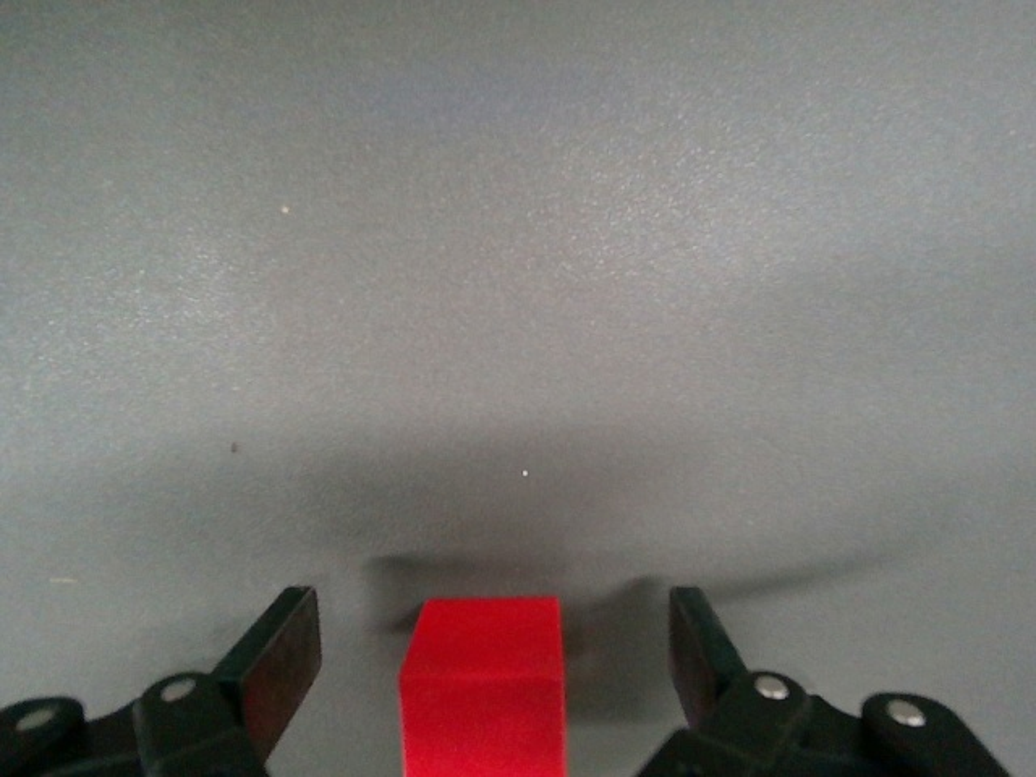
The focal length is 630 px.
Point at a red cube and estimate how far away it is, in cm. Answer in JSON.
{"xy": [483, 667], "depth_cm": 12.7}
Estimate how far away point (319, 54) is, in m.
0.148
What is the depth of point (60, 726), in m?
0.097
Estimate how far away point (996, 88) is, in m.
0.149
